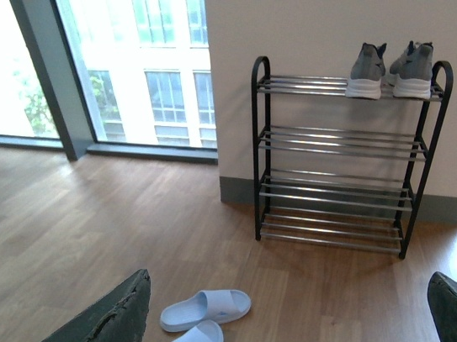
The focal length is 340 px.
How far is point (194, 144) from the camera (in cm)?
182.0
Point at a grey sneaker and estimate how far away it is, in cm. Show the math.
Pixel: (367, 73)
Opposite edges: (362, 98), (372, 45)
Apparent span = √((372 - 362)² + (98 - 45)²) = 54 px
True span ≈ 11.5 cm
Depth = focal length × true span / apparent span = 340 × 11.5 / 54 = 72.4 cm
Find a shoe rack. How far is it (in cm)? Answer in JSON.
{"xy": [300, 209], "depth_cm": 128.0}
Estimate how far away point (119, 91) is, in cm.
175.7
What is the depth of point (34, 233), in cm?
118.7
